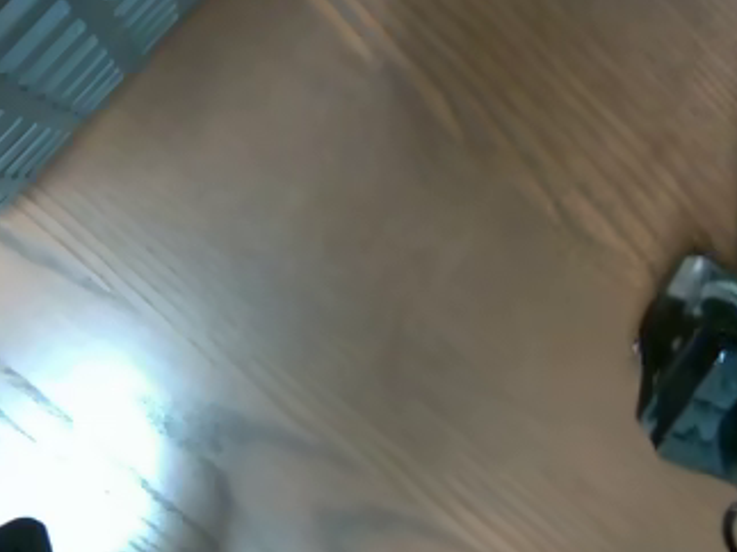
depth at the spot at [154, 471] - 401 mm
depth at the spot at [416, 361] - 418 mm
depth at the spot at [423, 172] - 412 mm
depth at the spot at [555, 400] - 432 mm
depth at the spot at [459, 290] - 419 mm
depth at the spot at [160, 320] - 397 mm
